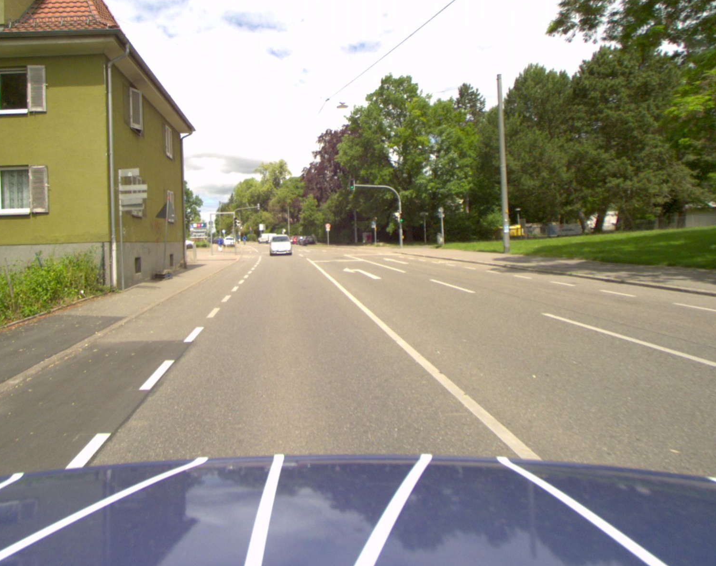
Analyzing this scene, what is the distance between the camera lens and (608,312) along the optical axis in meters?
9.55

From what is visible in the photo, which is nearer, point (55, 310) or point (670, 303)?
point (55, 310)

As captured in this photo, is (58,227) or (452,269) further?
(452,269)

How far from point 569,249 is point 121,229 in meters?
21.8

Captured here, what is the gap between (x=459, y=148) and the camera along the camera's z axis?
145 ft

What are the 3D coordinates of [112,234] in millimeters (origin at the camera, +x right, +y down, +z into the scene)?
(-6661, -1251, 10701)

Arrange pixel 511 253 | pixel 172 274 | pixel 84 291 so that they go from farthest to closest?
pixel 511 253, pixel 172 274, pixel 84 291

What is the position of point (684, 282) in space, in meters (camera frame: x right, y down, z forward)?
(8.33, -0.12, 13.31)

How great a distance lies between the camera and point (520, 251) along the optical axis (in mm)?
26722

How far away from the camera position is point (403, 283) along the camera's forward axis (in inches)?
563

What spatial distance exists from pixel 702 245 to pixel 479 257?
879cm

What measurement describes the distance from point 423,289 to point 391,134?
39945mm

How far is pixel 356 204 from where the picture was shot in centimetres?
5121

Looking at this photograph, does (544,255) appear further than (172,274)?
Yes

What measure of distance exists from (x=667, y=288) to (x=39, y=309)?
1449 cm

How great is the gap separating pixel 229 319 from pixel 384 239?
164ft

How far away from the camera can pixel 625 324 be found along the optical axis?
8.35m

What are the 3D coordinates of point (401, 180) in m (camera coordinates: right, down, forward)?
(4.72, -12.26, 52.66)

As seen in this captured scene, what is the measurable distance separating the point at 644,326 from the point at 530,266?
11.1 m

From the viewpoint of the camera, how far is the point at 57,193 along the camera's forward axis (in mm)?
10264

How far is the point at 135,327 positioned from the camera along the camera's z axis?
25.7ft

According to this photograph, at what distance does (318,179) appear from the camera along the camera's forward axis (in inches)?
2719

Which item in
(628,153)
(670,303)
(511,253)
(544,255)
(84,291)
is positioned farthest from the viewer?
(628,153)
